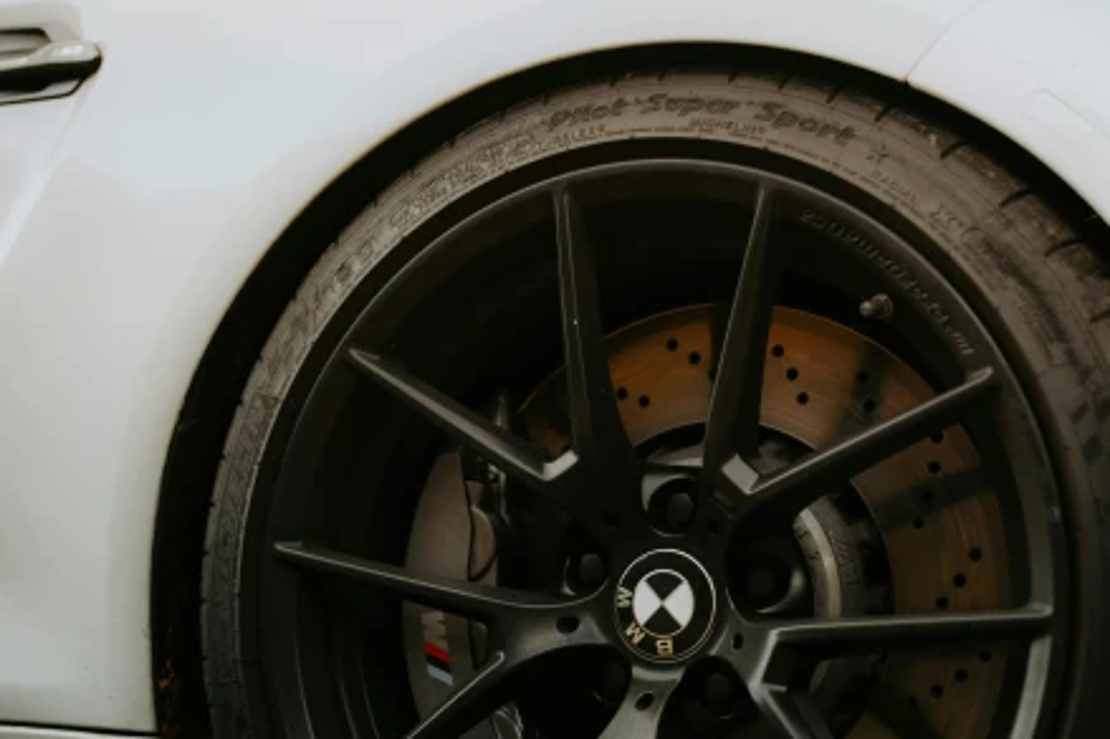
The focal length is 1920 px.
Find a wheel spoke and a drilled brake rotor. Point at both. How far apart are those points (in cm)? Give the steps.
Wheel spoke: at (590, 368), depth ≈ 113.4 cm
Drilled brake rotor: at (916, 578), depth ≈ 119.0 cm
Gap across the image ≈ 23.5 cm
Depth gap = 119.0 - 113.4 = 5.6 cm
Distance = sqrt(gap across the image^2 + depth gap^2) = sqrt(23.5^2 + 5.6^2) = 24.2 cm
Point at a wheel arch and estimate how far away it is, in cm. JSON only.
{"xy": [476, 105], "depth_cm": 116.8}
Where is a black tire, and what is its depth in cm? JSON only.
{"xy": [1068, 401], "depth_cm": 103.9}
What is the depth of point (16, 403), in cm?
122.0
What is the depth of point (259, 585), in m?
1.196
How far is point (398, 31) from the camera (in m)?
1.172
